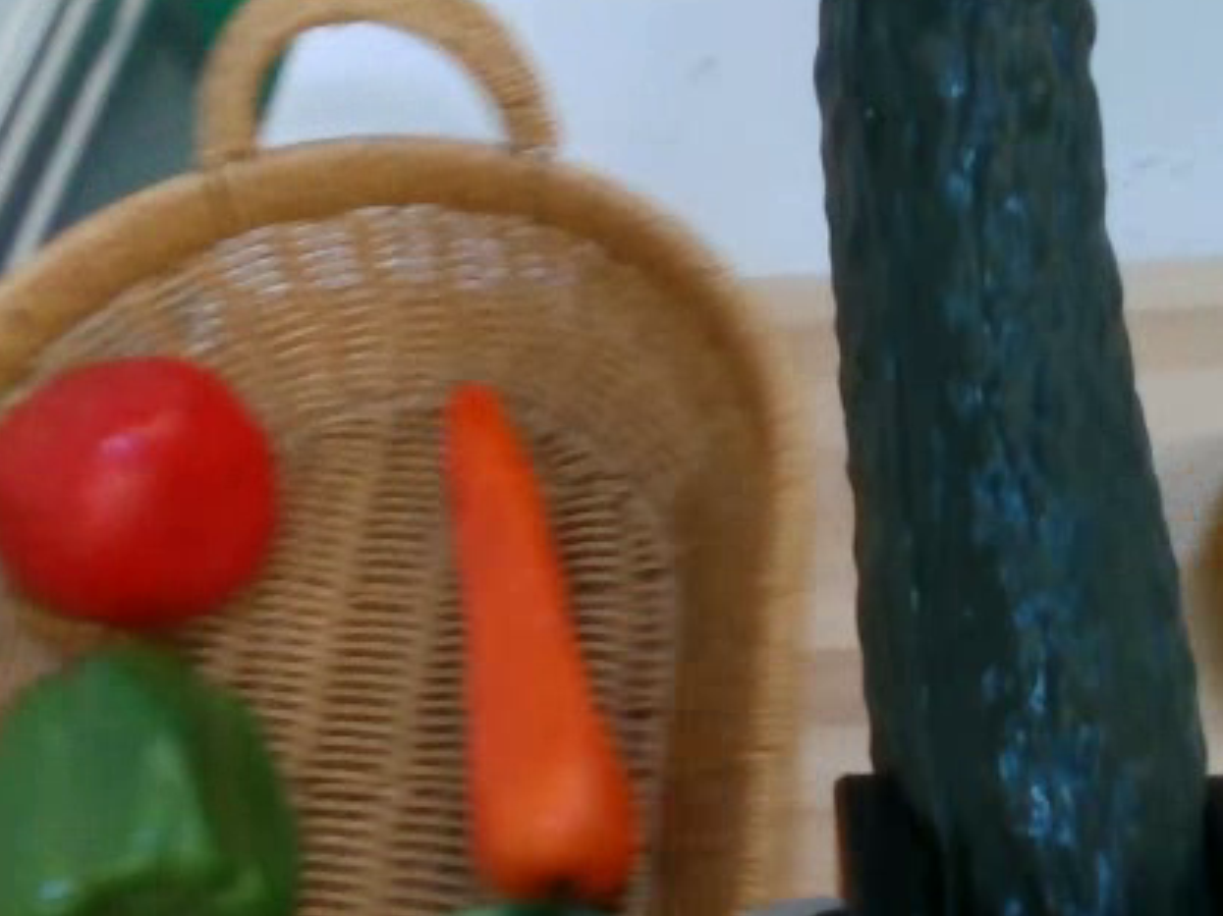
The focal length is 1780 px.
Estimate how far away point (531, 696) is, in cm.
44.7
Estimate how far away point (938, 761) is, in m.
0.166
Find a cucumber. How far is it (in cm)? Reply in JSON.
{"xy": [1003, 452], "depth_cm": 16.9}
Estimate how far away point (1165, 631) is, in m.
0.170
